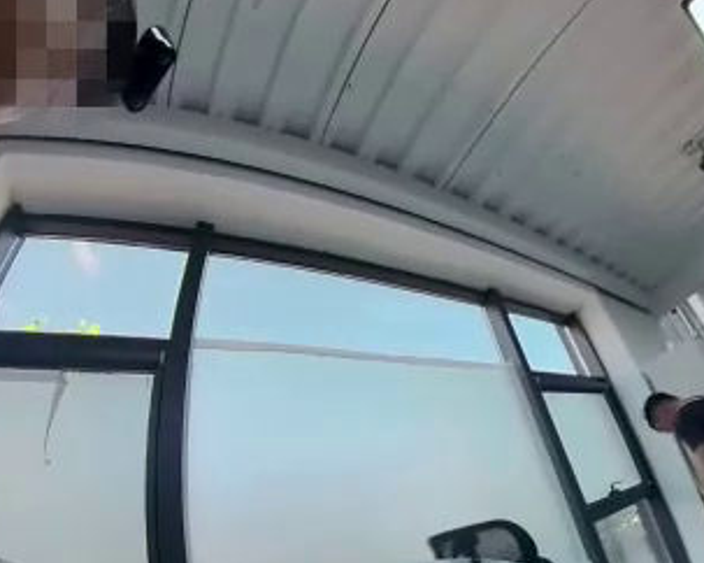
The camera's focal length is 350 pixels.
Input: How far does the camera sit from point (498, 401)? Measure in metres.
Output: About 1.614 m.
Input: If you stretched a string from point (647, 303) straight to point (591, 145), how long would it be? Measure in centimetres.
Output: ~193.7 cm
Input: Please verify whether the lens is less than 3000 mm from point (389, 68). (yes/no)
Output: Yes.
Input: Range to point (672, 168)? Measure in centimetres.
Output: The depth is 179.0 cm.
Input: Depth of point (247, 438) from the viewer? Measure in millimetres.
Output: Roughly 1144 mm.
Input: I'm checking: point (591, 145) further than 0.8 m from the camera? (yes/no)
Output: Yes.
